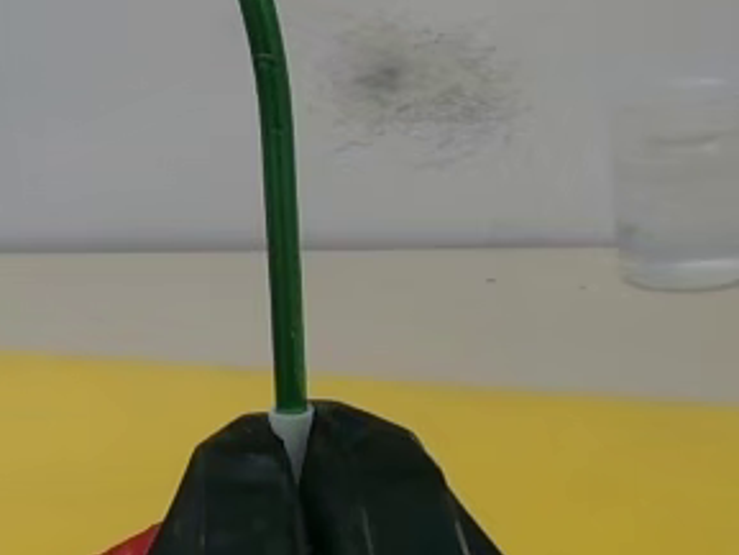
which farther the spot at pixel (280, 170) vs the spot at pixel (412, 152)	spot at pixel (412, 152)
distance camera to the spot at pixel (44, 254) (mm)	766
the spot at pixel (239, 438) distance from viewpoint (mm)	85
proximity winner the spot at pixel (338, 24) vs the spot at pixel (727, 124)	spot at pixel (727, 124)
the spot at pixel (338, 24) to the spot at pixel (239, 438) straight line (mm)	569
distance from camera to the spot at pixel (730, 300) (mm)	487
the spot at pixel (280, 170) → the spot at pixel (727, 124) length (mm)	455
